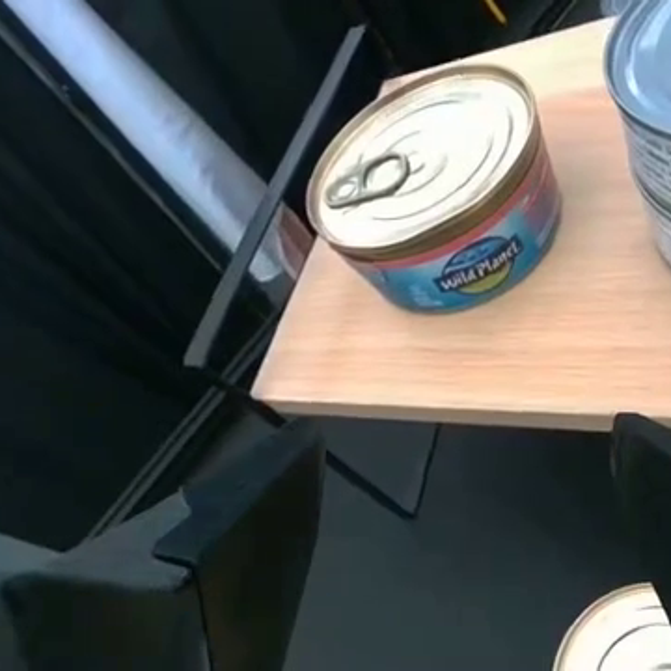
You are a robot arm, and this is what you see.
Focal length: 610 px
Q: Tell me the distance between the camera and the red-and-blue tin @ (429, 187). Give it in centimetres. Reply in plain English.
A: About 19.4cm from the camera.
Q: Exceeds 4cm in width: the red-and-blue tin @ (429, 187)?
A: yes
